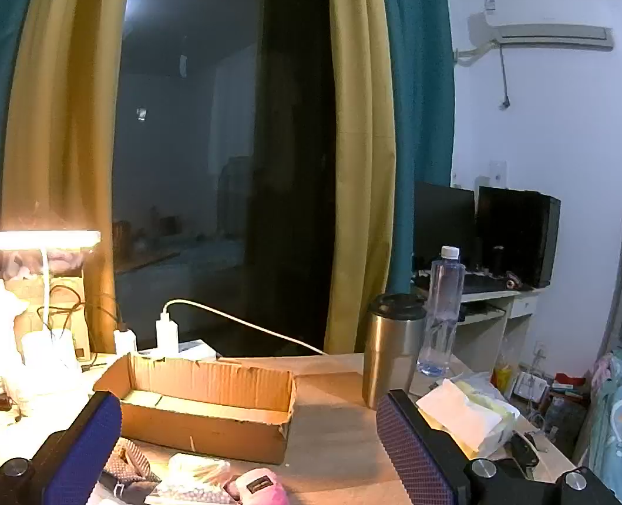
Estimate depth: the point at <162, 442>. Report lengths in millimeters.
372 mm.
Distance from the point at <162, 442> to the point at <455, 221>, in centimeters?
160.4 cm.
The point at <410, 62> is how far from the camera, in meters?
1.189 m.
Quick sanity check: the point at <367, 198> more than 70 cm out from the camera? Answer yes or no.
Yes.
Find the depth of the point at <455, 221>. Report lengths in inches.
65.2 in.
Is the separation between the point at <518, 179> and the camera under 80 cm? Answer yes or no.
No.
